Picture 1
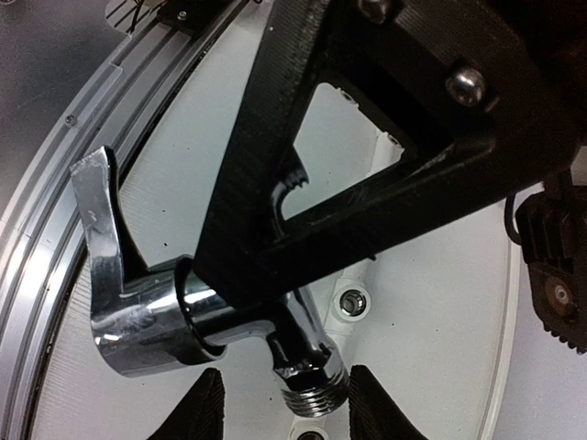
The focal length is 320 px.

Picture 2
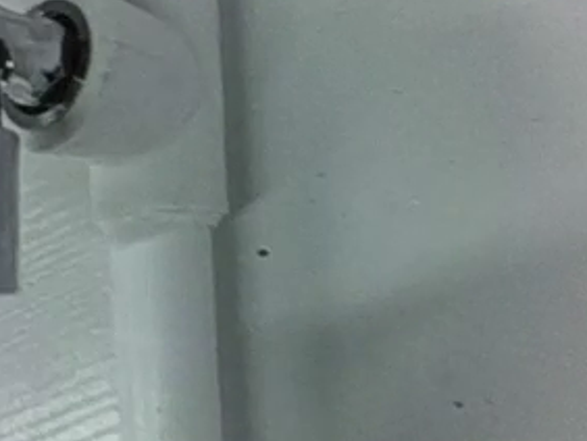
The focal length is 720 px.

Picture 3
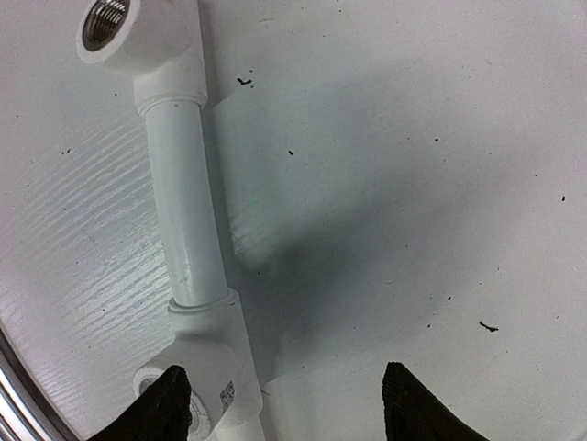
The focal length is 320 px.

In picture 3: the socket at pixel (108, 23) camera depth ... 3.7 inches
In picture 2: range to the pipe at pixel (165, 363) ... 6.5 inches
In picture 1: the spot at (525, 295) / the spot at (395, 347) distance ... 16.0 inches
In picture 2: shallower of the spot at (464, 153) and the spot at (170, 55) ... the spot at (170, 55)
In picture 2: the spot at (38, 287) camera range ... 7.5 inches
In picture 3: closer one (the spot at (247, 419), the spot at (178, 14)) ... the spot at (178, 14)
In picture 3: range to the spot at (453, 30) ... 6.2 inches
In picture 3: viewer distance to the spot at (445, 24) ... 6.1 inches
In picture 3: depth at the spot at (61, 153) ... 5.6 inches
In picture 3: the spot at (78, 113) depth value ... 5.6 inches
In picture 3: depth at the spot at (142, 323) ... 6.1 inches
